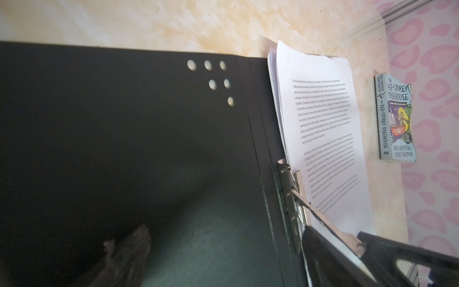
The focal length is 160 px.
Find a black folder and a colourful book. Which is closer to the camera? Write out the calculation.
Black folder: at (129, 146), depth: about 9.7 cm
Colourful book: at (397, 150), depth: about 37.8 cm
Depths: 9.7 < 37.8
Closer: black folder
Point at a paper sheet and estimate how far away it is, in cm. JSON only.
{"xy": [318, 113], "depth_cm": 22.5}
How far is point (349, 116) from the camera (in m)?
0.283
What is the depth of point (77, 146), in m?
0.084
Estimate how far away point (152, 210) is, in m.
0.101
